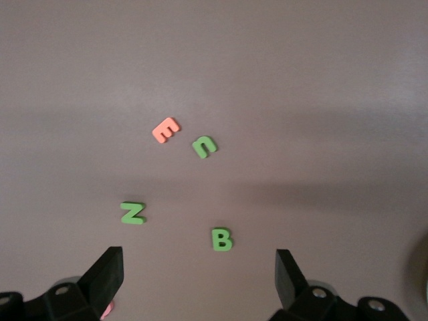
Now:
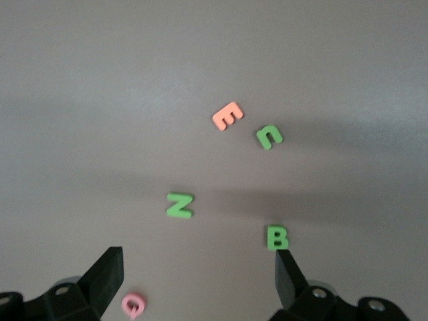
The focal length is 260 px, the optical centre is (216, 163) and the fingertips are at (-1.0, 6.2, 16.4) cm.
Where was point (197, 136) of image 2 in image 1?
[142, 150]
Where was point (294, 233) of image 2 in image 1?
[237, 234]
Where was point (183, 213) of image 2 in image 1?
[136, 220]
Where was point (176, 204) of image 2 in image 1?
[129, 212]
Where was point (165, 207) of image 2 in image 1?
[120, 215]
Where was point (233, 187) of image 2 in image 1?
[177, 194]
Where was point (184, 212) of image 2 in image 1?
[136, 219]
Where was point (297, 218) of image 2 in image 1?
[238, 220]
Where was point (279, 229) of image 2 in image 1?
[222, 231]
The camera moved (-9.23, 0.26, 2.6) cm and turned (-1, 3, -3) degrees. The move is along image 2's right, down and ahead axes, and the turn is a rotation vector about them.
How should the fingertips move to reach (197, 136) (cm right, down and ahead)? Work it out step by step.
In image 1: (142, 150)
Lens distortion: small
Without the rotation = (142, 150) rotated by (1, -3, 3) degrees = (128, 141)
Disparity in x = 128 - 197 = -69 px
Pixels from centre = 128 - 216 = -88 px
Depth = (focal length × move right - pixels from centre × move ahead) / disparity = (260 × (-9.23) - (-88) × 2.6) / (-69) = (-2399.8 - (-228.8)) / (-69) = -2171 / (-69) = 31.5 cm
Right of the camera = (x - centre x) × depth / focal length = (197 - 216) × 31.5 / 260 = -2.3 cm
Down from the camera = (y - centre y) × depth / focal length = (136 - 163) × 31.5 / 260 = -3.3 cm
From the fingertips = (right, down, depth) - fingertips = (-2.3, -3.3, 31.5) - (-1.0, 6.2, 16.4) = (-1.3, -9.5, 15.1) cm
Between the fingers? no
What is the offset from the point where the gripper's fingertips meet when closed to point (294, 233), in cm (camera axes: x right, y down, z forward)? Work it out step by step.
In image 1: (237, 234)
Lens distortion: small
Without the rotation = (237, 234) rotated by (1, -3, 3) degrees = (220, 230)
Disparity in x = 220 - 294 = -74 px
Pixels from centre = 220 - 216 = 4 px
Depth = (focal length × move right - pixels from centre × move ahead) / disparity = (260 × (-9.23) - 4 × 2.6) / (-74) = (-2399.8 - 10.4) / (-74) = -2410.2 / (-74) = 32.6 cm
Right of the camera = (x - centre x) × depth / focal length = (294 - 216) × 32.6 / 260 = 9.8 cm
Down from the camera = (y - centre y) × depth / focal length = (233 - 163) × 32.6 / 260 = 8.8 cm
From the fingertips = (right, down, depth) - fingertips = (9.8, 8.8, 32.6) - (-1.0, 6.2, 16.4) = (10.8, 2.6, 16.2) cm
Between the fingers? no
